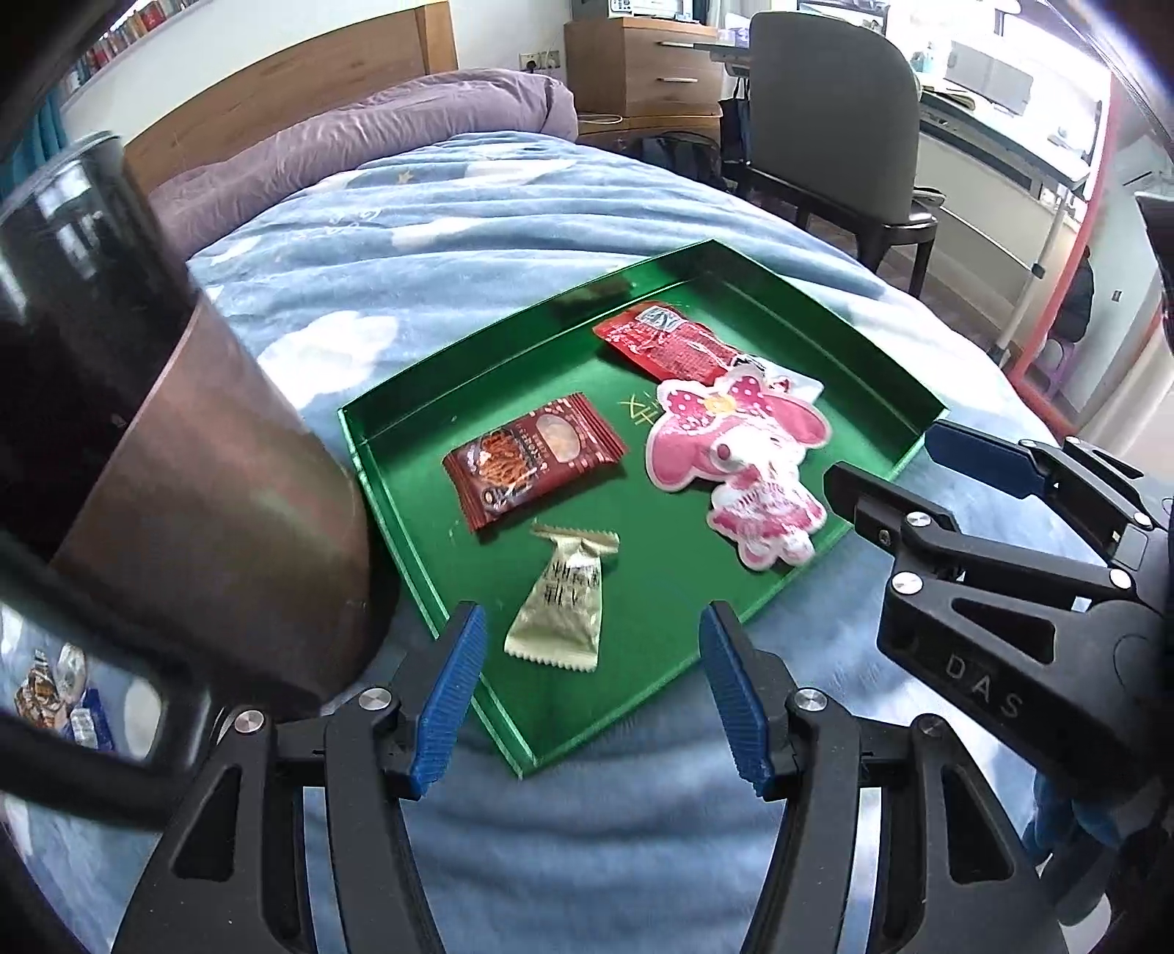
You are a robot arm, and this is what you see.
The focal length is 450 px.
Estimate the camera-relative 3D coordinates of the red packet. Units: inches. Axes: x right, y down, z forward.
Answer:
(1.9, -3.8, 10.8)
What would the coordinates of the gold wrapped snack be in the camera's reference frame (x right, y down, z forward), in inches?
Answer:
(-0.4, 1.8, 7.3)
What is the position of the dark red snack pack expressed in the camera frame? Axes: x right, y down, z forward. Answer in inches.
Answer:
(-1.1, -0.8, 9.2)
